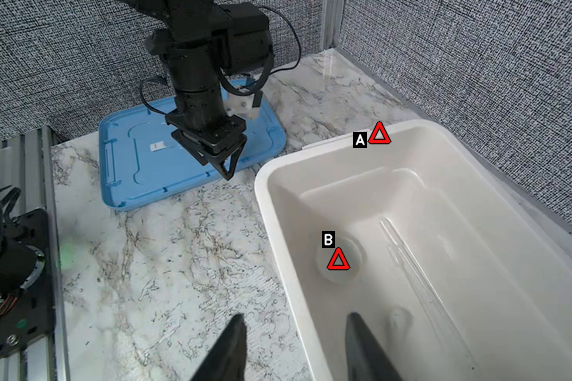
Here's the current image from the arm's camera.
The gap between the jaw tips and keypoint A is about 10 in.
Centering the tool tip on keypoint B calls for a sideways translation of 3 in to the right.
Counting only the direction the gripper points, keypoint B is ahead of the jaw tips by 9 in.
